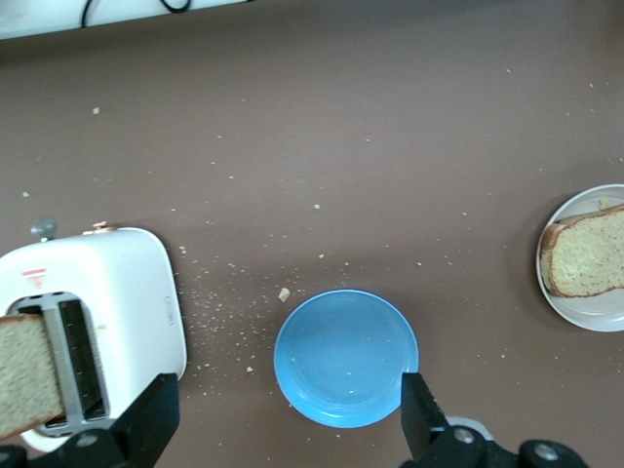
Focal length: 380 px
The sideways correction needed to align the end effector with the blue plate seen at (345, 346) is 52 mm to the right.
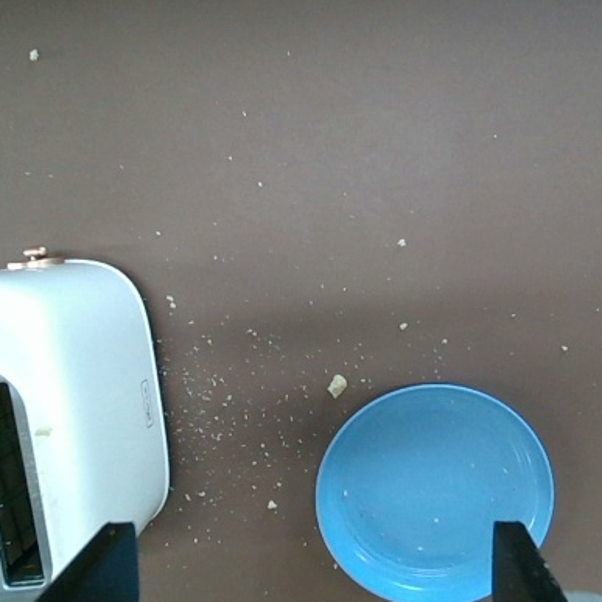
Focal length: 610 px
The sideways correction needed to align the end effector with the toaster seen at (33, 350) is 177 mm to the left.
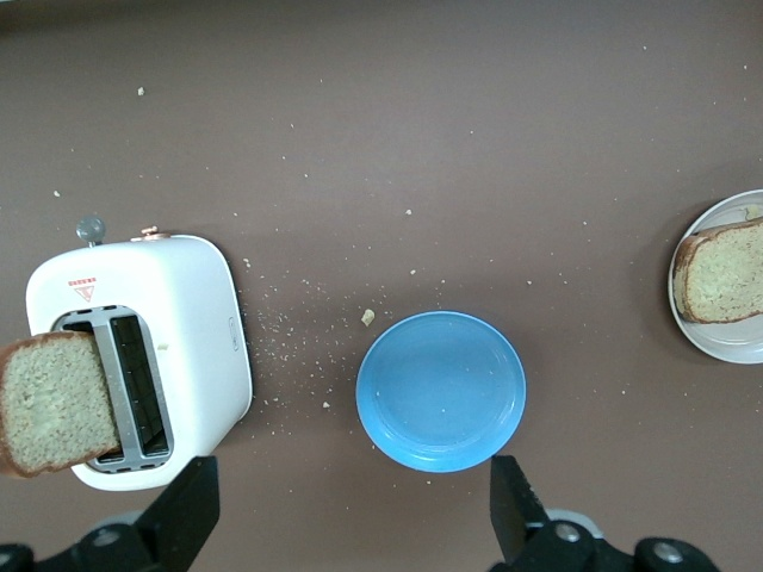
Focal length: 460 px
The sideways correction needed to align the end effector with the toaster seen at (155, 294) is 185 mm to the left.
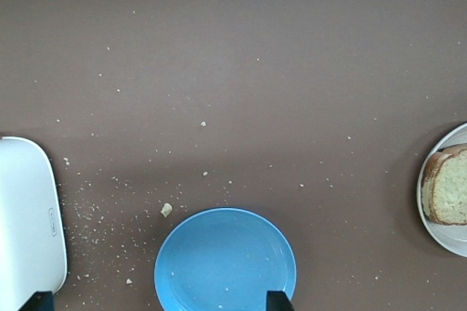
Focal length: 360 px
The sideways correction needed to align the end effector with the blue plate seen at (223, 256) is 66 mm to the right.
